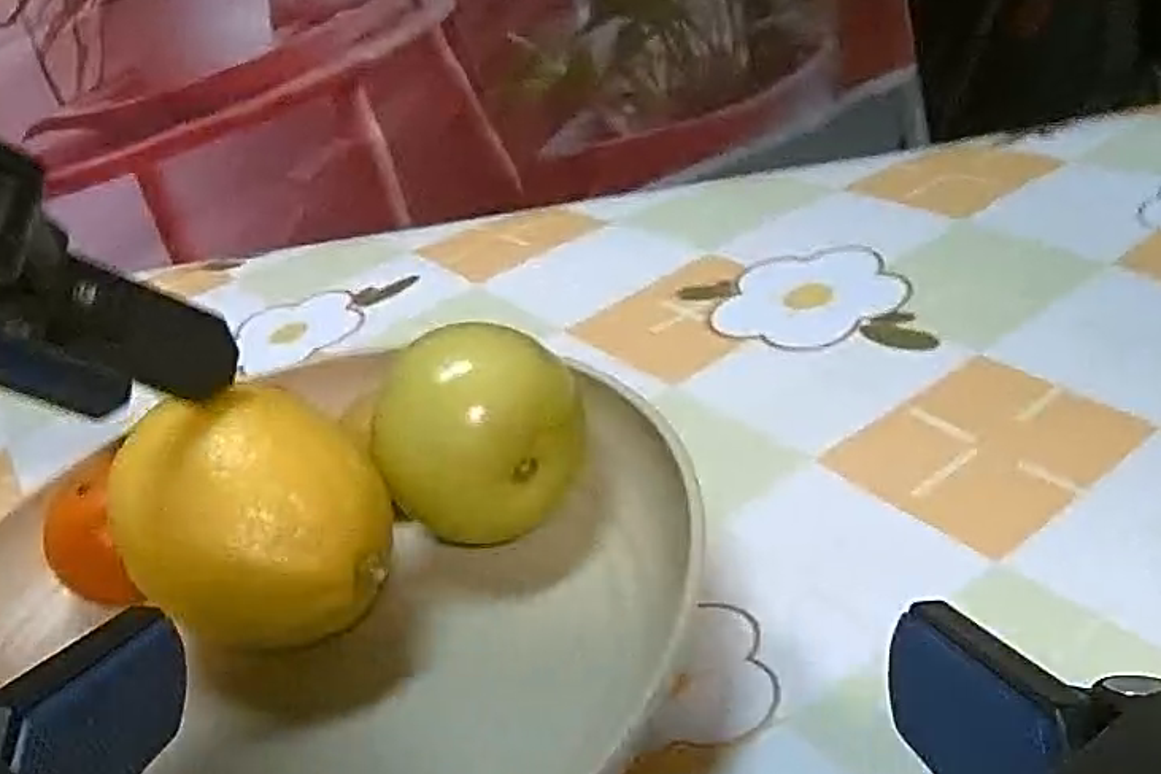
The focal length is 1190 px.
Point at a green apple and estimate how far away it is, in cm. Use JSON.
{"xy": [480, 429], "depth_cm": 24.1}
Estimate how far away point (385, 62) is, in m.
0.994
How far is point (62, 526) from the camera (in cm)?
27.4
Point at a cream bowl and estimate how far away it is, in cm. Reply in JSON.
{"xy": [593, 658], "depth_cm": 22.1}
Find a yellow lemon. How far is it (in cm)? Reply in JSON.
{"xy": [253, 517], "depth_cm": 22.2}
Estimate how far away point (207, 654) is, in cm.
25.5
